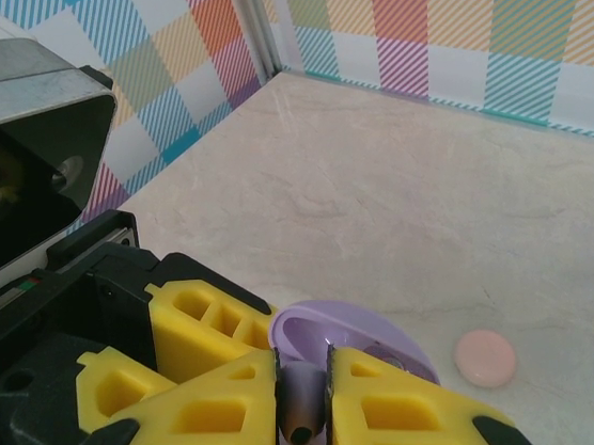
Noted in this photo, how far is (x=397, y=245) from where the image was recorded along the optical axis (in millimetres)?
478

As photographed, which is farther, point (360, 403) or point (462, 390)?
point (462, 390)

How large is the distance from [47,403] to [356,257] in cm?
41.5

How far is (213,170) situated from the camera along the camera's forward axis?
0.654m

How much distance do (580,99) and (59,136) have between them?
1.964 ft

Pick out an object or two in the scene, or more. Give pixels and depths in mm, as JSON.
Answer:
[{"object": "pink disc", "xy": [484, 358], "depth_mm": 360}]

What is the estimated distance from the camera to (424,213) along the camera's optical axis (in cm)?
49.9

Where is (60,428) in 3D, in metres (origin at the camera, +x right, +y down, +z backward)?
(-0.046, 0.040, -0.081)

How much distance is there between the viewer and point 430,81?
63.8 cm

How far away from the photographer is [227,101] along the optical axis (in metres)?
0.819

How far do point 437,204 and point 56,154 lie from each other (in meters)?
0.466

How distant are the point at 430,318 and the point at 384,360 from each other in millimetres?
320

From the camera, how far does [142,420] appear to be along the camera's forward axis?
63 mm

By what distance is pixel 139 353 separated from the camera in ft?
0.418

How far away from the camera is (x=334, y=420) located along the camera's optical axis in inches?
2.46

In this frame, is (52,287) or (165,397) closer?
(165,397)

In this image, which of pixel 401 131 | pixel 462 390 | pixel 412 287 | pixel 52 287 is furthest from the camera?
pixel 401 131

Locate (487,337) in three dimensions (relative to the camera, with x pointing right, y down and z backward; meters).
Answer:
(0.168, 0.102, -0.370)
